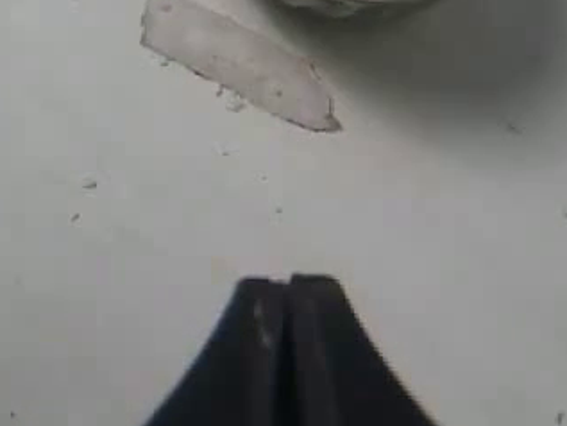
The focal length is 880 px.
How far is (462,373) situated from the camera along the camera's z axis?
1.030ft

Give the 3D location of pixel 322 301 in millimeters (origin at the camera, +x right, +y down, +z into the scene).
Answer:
(5, 11, 109)

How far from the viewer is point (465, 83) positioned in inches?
14.11

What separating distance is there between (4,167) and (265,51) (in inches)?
4.21

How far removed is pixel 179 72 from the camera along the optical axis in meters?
0.328

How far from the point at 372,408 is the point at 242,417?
1.2 cm

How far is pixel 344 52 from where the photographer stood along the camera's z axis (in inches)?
13.75

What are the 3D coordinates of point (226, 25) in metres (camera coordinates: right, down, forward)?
(-0.023, -0.073, 0.339)

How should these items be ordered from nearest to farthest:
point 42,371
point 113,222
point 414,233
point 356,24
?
point 42,371 < point 113,222 < point 414,233 < point 356,24

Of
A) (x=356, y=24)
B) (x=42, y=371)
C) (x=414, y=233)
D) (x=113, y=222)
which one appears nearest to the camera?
(x=42, y=371)

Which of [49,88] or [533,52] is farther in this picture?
[533,52]

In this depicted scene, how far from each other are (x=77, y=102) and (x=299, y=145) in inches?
3.24

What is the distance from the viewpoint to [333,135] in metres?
0.335

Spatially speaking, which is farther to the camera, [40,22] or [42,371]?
[40,22]

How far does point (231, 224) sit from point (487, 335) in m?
0.099

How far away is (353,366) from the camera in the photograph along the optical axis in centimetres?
9.4

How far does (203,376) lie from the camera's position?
9.1 centimetres

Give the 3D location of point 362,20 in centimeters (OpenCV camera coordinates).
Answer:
(3.2, -7.9, 35.7)

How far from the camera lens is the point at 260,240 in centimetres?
31.3

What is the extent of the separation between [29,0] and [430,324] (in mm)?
188

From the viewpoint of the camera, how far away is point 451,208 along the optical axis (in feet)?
1.103

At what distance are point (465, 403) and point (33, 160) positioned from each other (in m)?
0.169

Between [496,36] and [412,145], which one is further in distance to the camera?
[496,36]
